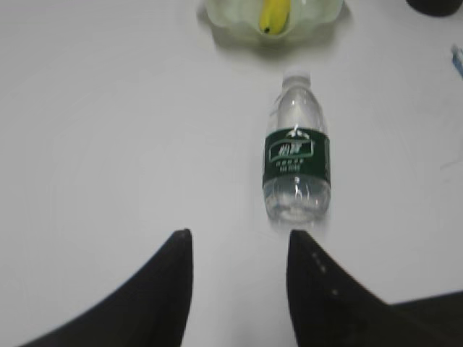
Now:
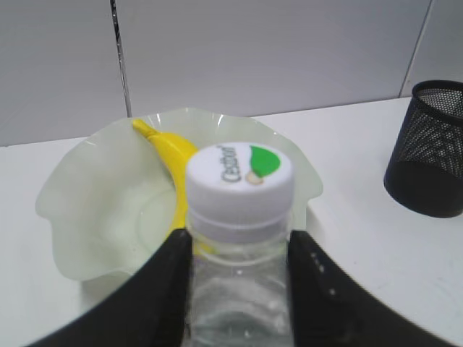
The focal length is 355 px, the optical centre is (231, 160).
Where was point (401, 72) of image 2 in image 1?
out of view
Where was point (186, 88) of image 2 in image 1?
out of view
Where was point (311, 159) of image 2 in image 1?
out of view
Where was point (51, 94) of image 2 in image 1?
out of view
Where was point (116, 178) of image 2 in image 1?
out of view
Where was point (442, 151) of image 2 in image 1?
out of view
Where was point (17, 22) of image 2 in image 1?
out of view
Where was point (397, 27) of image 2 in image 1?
out of view
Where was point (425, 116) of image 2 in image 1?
out of view
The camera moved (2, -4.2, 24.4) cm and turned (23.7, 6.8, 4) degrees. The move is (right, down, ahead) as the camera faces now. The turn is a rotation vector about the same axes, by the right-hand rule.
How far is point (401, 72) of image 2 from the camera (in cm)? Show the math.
Match in image 1: out of view, so can't triangulate
Estimated depth ≈ 50.6 cm
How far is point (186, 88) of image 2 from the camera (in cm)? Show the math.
Match in image 1: out of view, so can't triangulate
Estimated depth ≈ 42.6 cm
